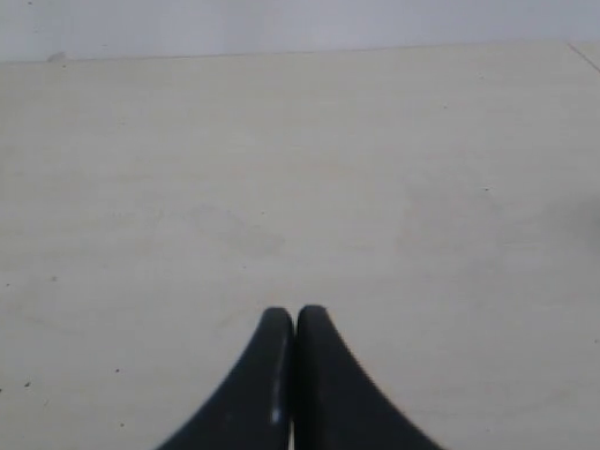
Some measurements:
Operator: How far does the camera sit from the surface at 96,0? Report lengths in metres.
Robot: The surface at 96,0 sits about 0.618 metres away.
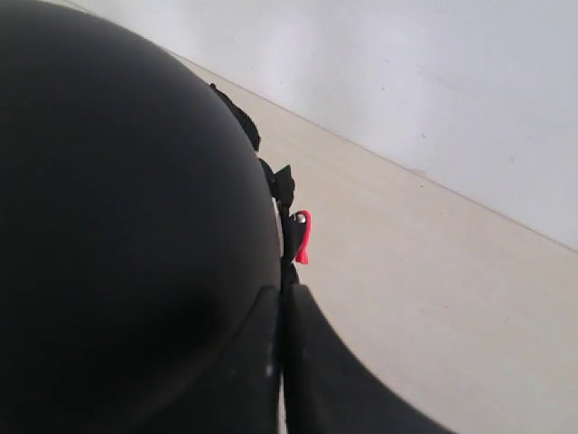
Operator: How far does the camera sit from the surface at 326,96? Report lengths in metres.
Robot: The surface at 326,96 sits about 0.605 metres away.
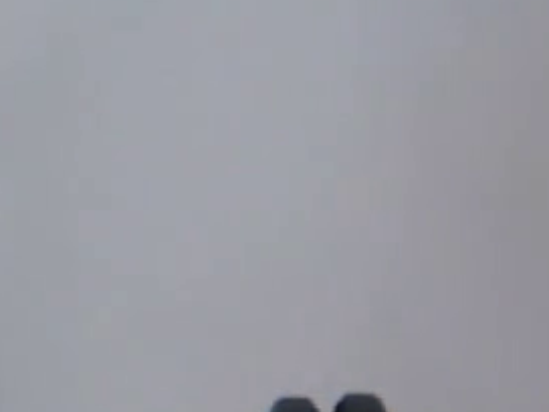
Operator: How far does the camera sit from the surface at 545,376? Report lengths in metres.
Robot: The surface at 545,376 sits about 0.644 metres away.
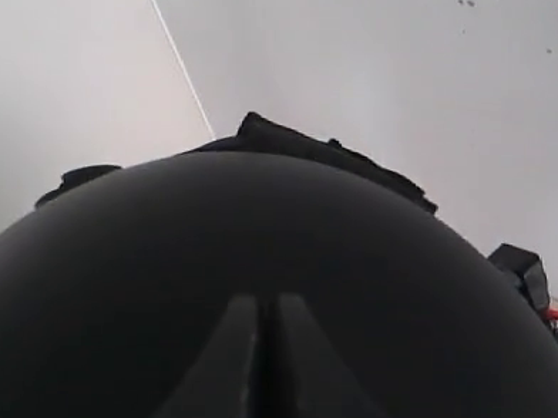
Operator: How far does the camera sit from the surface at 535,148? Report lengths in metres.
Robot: The surface at 535,148 sits about 0.597 metres away.
